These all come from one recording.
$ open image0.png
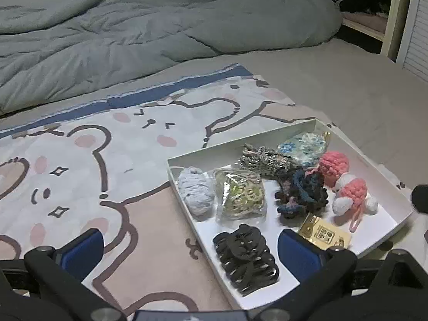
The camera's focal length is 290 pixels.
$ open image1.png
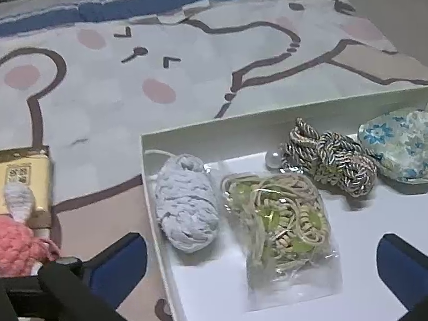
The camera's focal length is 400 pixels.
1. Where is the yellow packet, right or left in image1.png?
Left
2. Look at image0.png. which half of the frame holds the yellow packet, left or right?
Right
